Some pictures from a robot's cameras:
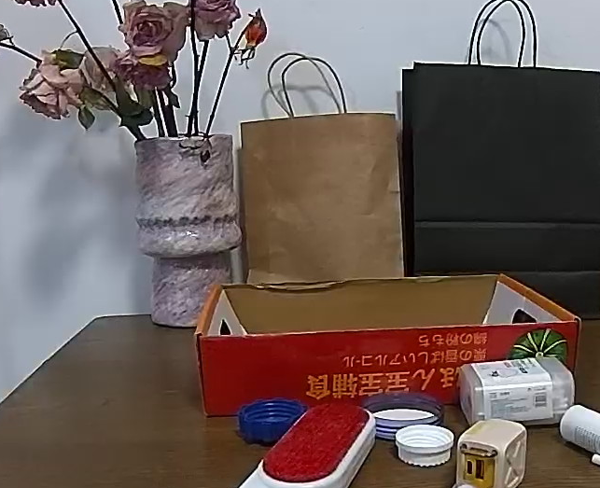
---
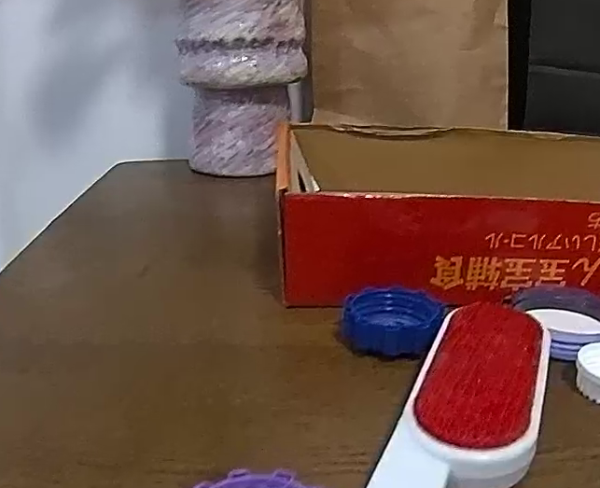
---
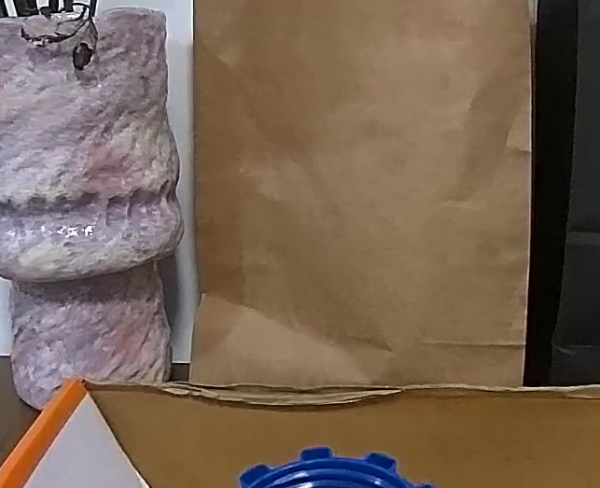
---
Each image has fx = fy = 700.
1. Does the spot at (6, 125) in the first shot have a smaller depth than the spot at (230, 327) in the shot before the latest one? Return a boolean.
false
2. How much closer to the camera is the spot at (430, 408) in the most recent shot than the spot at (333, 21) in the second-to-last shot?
413 mm
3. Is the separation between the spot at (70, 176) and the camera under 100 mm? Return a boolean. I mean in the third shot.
false
